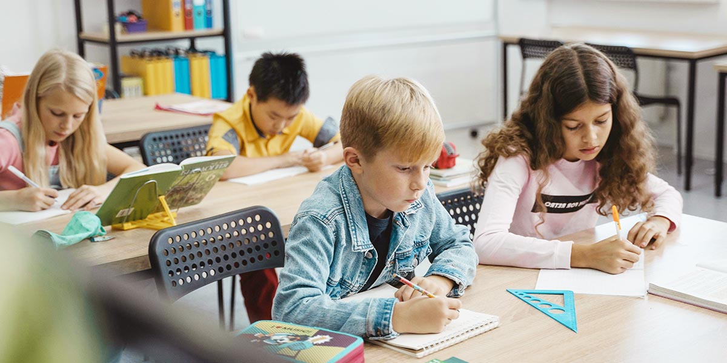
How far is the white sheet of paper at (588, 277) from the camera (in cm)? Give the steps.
Opposite edges: (535, 284), (648, 284)
Physical size ≈ 21.3 cm
Apparent size = 648 − 535 = 113 px
Focal length ≈ 760 px
Depth = focal length × physical size ÷ apparent size = 760 × 21.3 ÷ 113 = 143.3 cm
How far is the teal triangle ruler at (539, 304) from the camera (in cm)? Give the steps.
Opposite edges: (507, 289), (577, 331)
Physical size ≈ 14.2 cm
Apparent size = √((577 − 507)² + (331 − 289)²) = 82 px
Depth = focal length × physical size ÷ apparent size = 760 × 14.2 ÷ 82 = 131.6 cm
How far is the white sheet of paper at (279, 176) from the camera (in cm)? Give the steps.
Opposite edges: (226, 180), (334, 168)
Physical size ≈ 35.4 cm
Apparent size = √((334 − 226)² + (180 − 168)²) = 109 px
Depth = focal length × physical size ÷ apparent size = 760 × 35.4 ÷ 109 = 246.8 cm
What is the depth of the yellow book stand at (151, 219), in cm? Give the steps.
Opposite edges: (111, 229), (164, 196)
Physical size ≈ 15.7 cm
Apparent size = √((164 − 111)² + (229 − 196)²) = 62 px
Depth = focal length × physical size ÷ apparent size = 760 × 15.7 ÷ 62 = 192.5 cm
